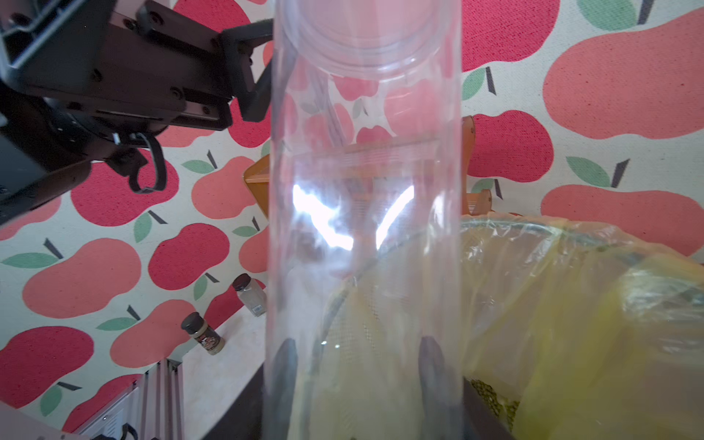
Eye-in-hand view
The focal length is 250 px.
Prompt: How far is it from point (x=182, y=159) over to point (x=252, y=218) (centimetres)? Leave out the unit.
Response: 22.4

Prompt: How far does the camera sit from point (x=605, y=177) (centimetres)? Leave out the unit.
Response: 38.5

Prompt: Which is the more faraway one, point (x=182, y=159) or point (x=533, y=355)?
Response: point (x=182, y=159)

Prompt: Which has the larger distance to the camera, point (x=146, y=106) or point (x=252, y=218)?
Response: point (x=252, y=218)

